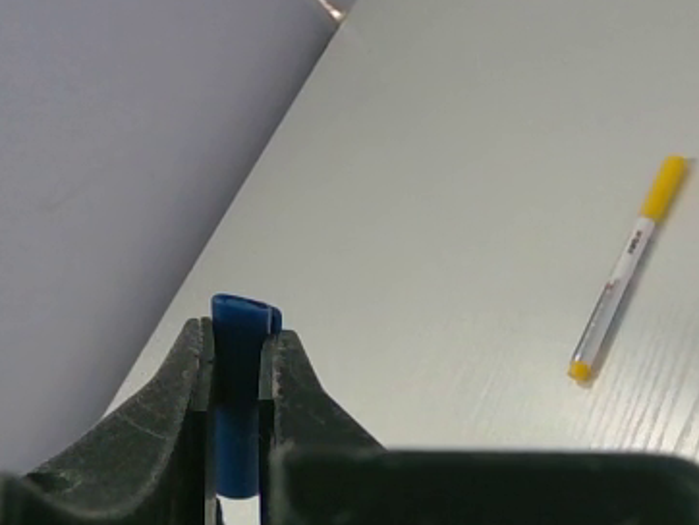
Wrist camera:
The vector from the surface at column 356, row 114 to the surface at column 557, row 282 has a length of 330 mm.
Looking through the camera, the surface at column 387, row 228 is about 598 mm away.
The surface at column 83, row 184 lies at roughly 759 mm from the camera.
